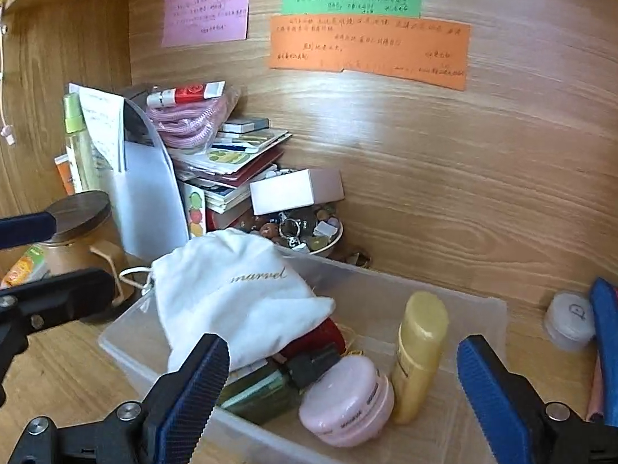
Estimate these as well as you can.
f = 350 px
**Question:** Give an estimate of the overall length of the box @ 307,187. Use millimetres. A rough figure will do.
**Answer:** The longest side of the box @ 307,187 is approximately 94 mm.

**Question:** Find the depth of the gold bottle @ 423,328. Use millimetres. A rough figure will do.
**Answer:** Seen from the camera, the gold bottle @ 423,328 lies at a depth of 182 mm.

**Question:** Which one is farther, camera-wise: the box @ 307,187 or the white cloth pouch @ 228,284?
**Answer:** Of the box @ 307,187 and the white cloth pouch @ 228,284, the more remote from the camera is the box.

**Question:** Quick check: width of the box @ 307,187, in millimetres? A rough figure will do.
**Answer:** The width across the box @ 307,187 works out to 34 mm.

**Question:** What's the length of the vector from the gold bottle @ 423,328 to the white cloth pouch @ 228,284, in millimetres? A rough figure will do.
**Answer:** distance from the gold bottle @ 423,328 to the white cloth pouch @ 228,284 is roughly 116 mm

